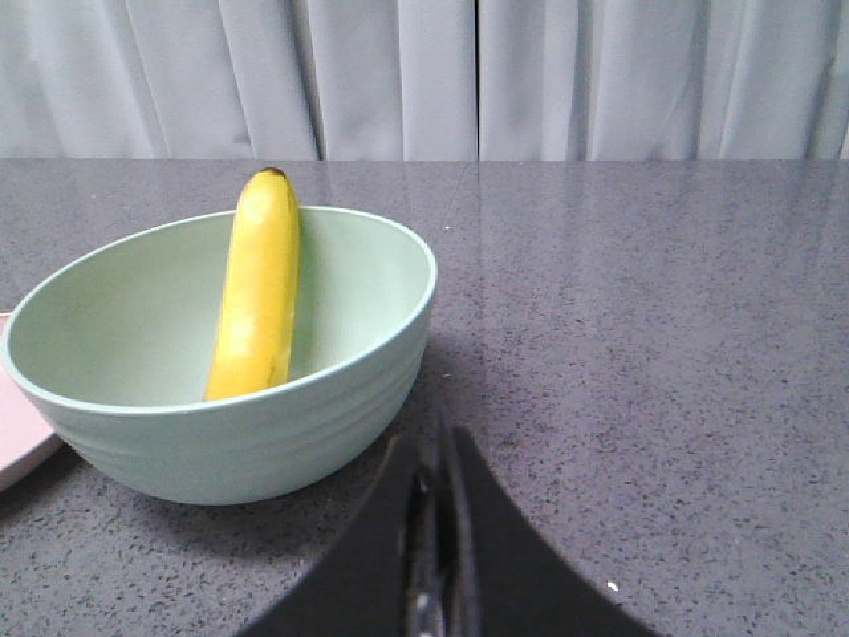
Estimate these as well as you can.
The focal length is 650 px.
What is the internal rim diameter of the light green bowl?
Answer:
19 centimeters
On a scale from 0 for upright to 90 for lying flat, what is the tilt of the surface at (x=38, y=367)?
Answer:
19 deg
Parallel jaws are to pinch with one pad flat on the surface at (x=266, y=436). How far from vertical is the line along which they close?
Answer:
77 deg
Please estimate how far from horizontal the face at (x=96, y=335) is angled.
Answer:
71 deg
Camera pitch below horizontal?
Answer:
31 deg
